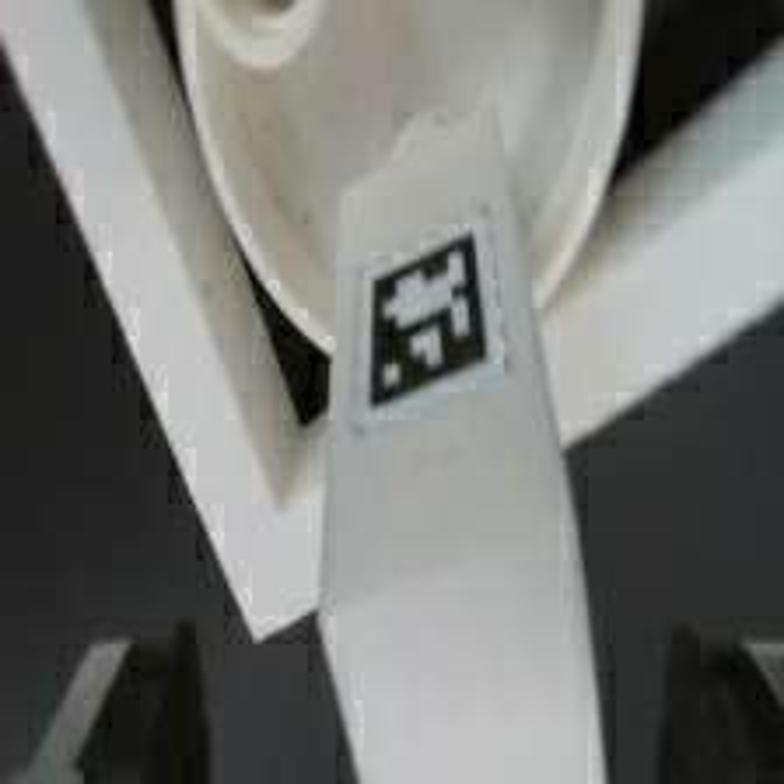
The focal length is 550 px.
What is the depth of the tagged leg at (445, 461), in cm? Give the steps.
Real size ≈ 3.6 cm
Opposite edges: (330, 475), (563, 448)
Size in the image = √((563 − 330)² + (475 − 448)²) = 235 px
Depth = focal length × real size / size in the image = 550 × 3.6 / 235 = 8.4 cm
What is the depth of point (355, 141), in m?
0.15
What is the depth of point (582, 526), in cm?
18.1
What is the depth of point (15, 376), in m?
0.18
